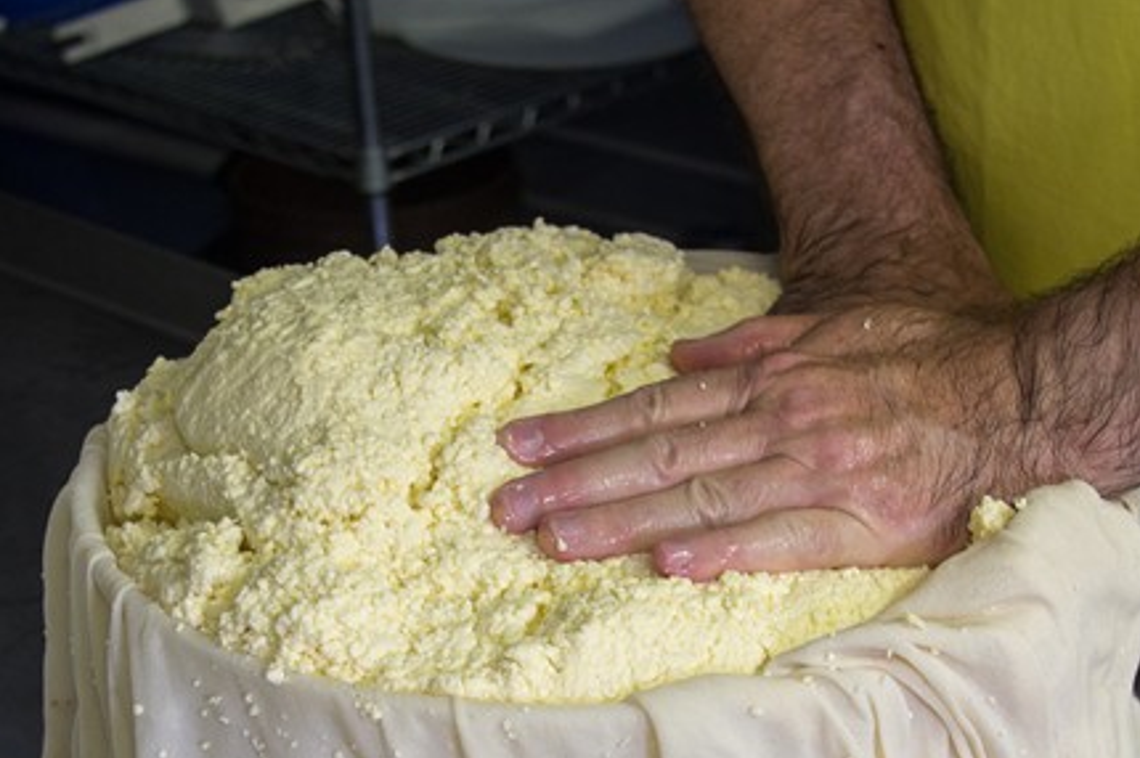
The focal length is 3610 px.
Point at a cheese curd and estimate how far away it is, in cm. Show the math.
Location: (409, 465)
Endpoints: (115, 441), (918, 576)
Size in the image = sqrt((918 - 115)**2 + (576 - 441)**2) = 814 px
Physical size ~ 30.8 cm
Depth = focal length * physical size / size in the image = 3610 * 30.8 / 814 = 136.6 cm
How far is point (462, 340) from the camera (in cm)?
140.9
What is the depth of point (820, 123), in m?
1.65
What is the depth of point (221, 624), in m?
1.31
